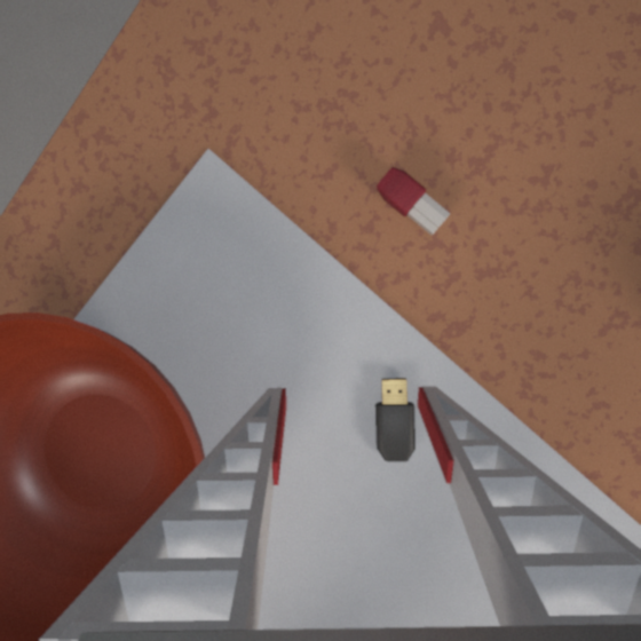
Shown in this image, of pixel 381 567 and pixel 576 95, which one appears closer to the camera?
pixel 576 95

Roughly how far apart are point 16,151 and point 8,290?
94.9cm

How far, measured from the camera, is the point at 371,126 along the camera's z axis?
0.732 feet

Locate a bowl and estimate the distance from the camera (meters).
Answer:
[78,460], 0.245 meters

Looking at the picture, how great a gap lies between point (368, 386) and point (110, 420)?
0.135 m

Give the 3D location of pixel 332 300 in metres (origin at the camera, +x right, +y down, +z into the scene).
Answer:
(0.006, -0.010, 0.229)

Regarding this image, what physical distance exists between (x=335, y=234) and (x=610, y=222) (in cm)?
12.7

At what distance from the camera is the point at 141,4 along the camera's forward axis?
23.1cm

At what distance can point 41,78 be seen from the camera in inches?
38.35

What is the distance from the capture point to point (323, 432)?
23.4 cm

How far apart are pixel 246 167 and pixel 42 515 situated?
0.690ft

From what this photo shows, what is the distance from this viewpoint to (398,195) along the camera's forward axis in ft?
0.688

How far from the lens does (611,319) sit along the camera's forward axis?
8.54 inches

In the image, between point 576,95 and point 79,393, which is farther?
point 79,393

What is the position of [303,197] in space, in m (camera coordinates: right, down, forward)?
(-0.008, -0.061, 0.229)

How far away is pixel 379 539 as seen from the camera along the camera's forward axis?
0.234 metres

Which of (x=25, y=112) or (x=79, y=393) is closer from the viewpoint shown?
(x=79, y=393)

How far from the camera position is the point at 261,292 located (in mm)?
233

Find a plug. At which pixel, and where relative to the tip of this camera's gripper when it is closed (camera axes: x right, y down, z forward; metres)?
(395,421), offset (0.026, 0.026, 0.084)
